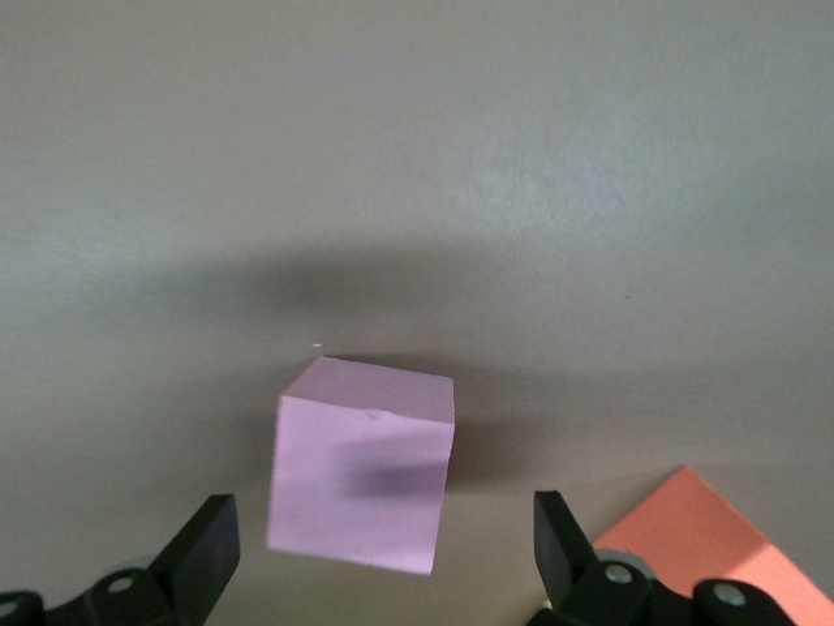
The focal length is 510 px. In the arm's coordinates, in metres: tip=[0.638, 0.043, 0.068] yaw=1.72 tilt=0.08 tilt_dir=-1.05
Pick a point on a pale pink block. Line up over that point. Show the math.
Pale pink block: pixel (366, 431)
Going straight down, the gripper lands at: (392, 479)
Error right in the image ≈ -0.008 m
Error up in the image ≈ 0.017 m
Image right, in the arm's axes = (cos(yaw), sin(yaw)) = (cos(1.72), sin(1.72)) = (-0.149, 0.989)
Image up, in the arm's axes = (-sin(yaw), cos(yaw)) = (-0.989, -0.149)
Move = error right · image right + error up · image up = -0.008 · (-0.149, 0.989) + 0.017 · (-0.989, -0.149) = (-0.016, -0.010) m
New position = tip + move = (0.638, 0.043) + (-0.016, -0.010) = (0.622, 0.033) m
Distance to move = √((-0.016)² + (-0.010)²) = 0.019 m
Lined up already (within 0.02 m)? 0.019 < 0.02, so yes
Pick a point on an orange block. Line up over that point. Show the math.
Orange block: pixel (684, 528)
Going straight down, the gripper lands at: (392, 479)
Error right in the image ≈ 0.115 m
Error up in the image ≈ -0.035 m
Image right, in the arm's axes = (cos(yaw), sin(yaw)) = (cos(1.72), sin(1.72)) = (-0.149, 0.989)
Image up, in the arm's axes = (-sin(yaw), cos(yaw)) = (-0.989, -0.149)
Move = error right · image right + error up · image up = 0.115 · (-0.149, 0.989) + (-0.035) · (-0.989, -0.149) = (0.017, 0.119) m
New position = tip + move = (0.638, 0.043) + (0.017, 0.119) = (0.655, 0.162) m
Distance to move = √(0.017² + 0.119²) = 0.120 m
Lined up already (within 0.02 m)? 0.120 ≥ 0.02, so no
